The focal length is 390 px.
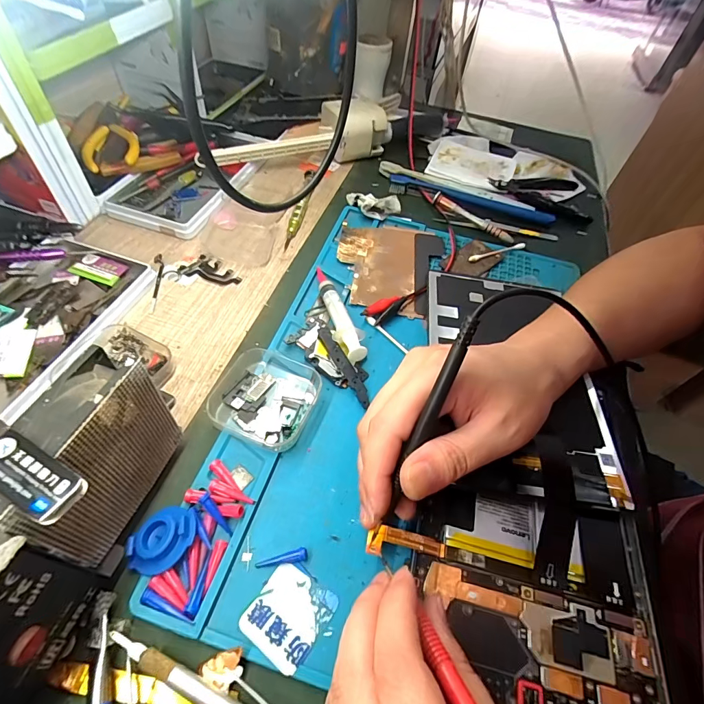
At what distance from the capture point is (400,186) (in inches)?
17.19

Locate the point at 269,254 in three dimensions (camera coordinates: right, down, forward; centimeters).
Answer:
(-7.8, -9.2, 36.7)

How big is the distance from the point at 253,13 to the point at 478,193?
0.42 metres

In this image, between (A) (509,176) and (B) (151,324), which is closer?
(B) (151,324)

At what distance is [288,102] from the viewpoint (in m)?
0.53

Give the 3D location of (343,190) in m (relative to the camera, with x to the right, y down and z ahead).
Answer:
(-0.010, -0.181, 0.434)

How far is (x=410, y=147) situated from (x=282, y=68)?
221 millimetres

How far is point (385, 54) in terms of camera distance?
504 mm

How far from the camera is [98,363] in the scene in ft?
0.62

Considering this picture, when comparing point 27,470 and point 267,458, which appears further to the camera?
point 267,458

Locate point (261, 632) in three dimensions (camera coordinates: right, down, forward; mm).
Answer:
(-45, 139, 193)

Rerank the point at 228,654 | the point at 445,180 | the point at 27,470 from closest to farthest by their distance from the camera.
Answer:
the point at 27,470 → the point at 228,654 → the point at 445,180

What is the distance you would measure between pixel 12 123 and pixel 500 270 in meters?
0.41

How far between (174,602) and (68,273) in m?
0.27

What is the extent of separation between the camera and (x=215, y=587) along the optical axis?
0.20 meters

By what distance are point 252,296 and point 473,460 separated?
0.23 metres

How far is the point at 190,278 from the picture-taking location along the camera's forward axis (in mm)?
342

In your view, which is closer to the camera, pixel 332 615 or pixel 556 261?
pixel 332 615

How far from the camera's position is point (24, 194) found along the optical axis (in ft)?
1.09

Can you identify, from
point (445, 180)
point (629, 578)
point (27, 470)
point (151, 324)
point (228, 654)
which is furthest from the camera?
point (445, 180)

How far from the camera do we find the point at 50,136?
0.31 m

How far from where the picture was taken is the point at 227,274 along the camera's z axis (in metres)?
0.34

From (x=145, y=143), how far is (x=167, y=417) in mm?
344
